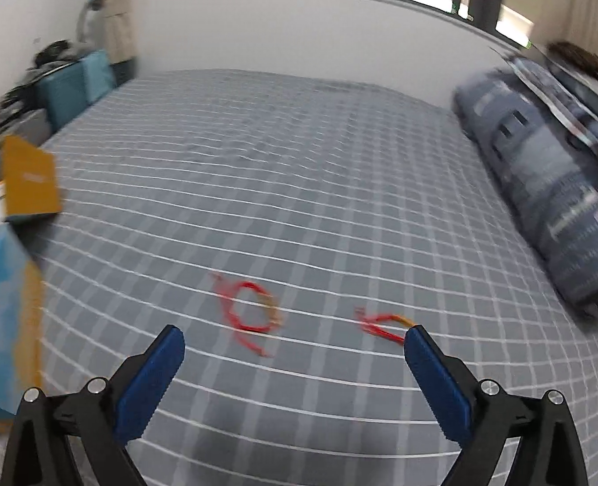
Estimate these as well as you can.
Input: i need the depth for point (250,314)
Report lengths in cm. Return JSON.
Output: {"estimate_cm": 28.7}
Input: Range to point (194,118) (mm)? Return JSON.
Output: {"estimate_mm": 700}
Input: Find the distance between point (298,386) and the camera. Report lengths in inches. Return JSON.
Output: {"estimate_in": 9.2}
